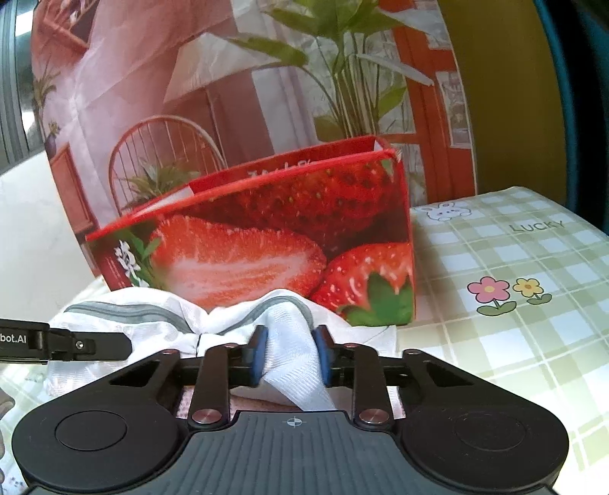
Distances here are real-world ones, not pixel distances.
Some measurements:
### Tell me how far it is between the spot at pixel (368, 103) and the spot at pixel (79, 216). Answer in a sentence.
In the real scene, the spot at pixel (368, 103) and the spot at pixel (79, 216) are separated by 93.9 cm, point to point.

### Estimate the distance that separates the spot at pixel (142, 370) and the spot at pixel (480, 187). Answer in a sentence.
The distance of the spot at pixel (142, 370) from the spot at pixel (480, 187) is about 57.8 cm.

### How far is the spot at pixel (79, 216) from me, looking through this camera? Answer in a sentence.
The camera is separated from the spot at pixel (79, 216) by 76.8 cm.

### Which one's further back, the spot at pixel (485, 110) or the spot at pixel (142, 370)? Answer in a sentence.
From the camera's viewpoint, the farther of the spot at pixel (485, 110) and the spot at pixel (142, 370) is the spot at pixel (485, 110).

